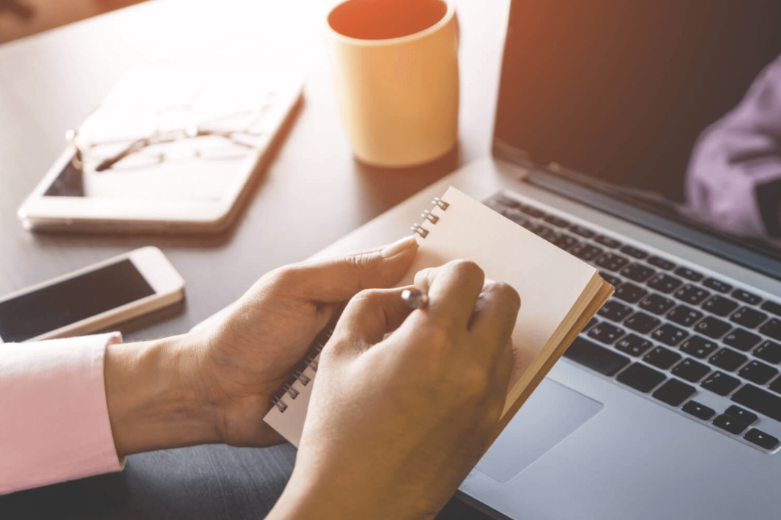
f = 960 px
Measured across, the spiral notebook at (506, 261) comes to 9.8 cm.
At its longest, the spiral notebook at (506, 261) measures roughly 15.8 cm.
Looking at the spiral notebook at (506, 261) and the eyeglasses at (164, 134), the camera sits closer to the spiral notebook.
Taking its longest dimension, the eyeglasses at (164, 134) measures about 13.2 cm.
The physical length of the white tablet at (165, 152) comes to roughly 20.7 cm.
